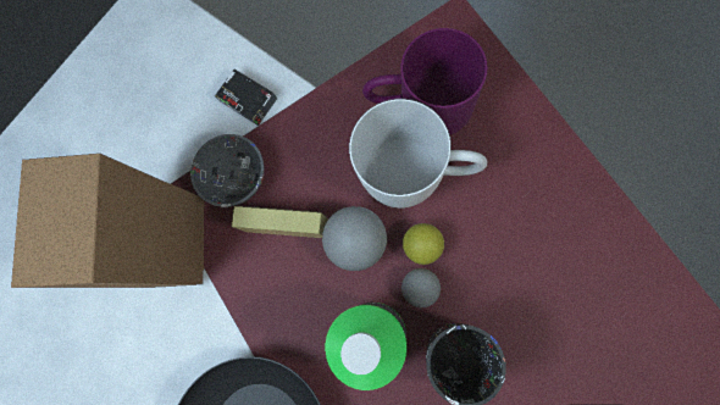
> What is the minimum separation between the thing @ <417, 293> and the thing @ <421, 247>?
0.4 cm
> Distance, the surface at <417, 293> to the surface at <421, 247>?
4.6 cm
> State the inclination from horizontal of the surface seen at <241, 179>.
0 degrees
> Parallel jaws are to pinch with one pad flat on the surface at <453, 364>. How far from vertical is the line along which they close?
0 degrees
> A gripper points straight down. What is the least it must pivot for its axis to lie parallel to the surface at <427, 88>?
90 degrees
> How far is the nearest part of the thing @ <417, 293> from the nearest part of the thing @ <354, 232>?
3.2 cm
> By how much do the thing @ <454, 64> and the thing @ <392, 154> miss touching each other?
0.5 cm
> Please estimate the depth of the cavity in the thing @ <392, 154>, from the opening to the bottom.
10.3 cm
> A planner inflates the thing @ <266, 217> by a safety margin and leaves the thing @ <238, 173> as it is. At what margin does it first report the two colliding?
0.6 cm
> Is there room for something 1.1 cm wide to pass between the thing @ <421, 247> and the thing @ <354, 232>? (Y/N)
Y
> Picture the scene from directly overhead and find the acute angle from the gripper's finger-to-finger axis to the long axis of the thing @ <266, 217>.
5 degrees
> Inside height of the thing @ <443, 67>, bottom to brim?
8.6 cm
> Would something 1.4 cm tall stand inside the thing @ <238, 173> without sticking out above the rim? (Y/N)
Y
